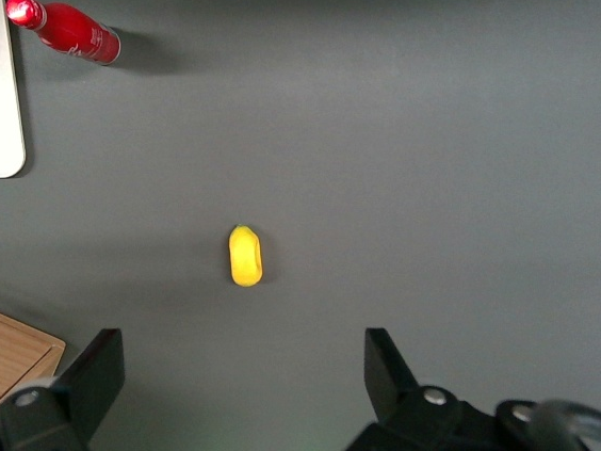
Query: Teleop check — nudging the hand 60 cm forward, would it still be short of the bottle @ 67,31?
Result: No.
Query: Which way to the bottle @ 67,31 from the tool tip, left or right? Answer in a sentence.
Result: To center on the bottle @ 67,31, the arm must translate left.
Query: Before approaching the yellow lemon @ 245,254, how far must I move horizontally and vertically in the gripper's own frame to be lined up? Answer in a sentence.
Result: It's 1.9 cm left and 7.8 cm down in the gripper's frame.
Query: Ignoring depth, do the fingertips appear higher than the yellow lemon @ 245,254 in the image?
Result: No.
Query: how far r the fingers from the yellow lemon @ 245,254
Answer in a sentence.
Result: The Euclidean distance from the gripper fingertips to the yellow lemon @ 245,254 is 40.5 cm.
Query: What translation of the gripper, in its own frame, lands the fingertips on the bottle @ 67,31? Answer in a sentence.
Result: The gripper should go 19.6 cm left, 18.7 cm up and 29.2 cm forward.
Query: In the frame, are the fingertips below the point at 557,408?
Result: No.
